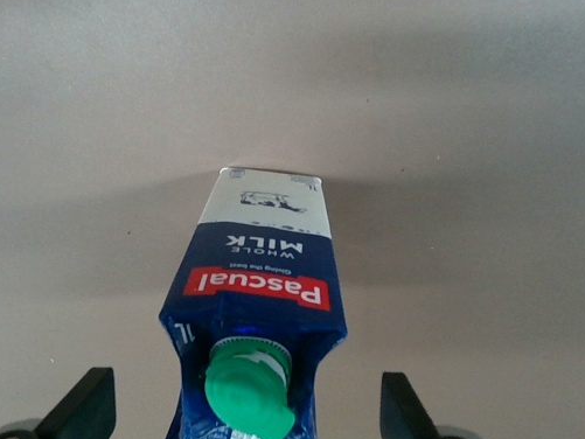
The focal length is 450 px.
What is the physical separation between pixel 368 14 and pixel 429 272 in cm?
20.3

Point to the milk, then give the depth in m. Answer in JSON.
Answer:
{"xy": [256, 279], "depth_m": 0.187}

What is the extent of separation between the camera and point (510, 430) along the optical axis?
445 millimetres

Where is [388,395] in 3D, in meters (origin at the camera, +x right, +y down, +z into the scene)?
(0.030, 0.054, 0.140)

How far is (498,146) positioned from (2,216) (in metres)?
0.38

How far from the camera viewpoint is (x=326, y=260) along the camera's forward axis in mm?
213

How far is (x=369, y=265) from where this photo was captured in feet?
1.22

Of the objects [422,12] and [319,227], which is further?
[422,12]

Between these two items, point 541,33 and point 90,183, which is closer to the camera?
point 541,33

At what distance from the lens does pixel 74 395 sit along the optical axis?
0.414ft

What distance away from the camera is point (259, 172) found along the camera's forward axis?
1.078 ft

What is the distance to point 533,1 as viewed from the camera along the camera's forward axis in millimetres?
298

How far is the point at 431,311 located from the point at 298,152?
0.18 meters

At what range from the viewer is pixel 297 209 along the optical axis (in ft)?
0.87

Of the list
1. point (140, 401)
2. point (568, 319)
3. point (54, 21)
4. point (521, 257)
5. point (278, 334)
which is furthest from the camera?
point (140, 401)

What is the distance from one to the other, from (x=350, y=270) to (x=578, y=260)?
18.5cm

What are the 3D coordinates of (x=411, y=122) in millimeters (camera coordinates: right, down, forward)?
(85, -69, 327)

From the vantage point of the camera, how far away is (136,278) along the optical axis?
1.222 feet
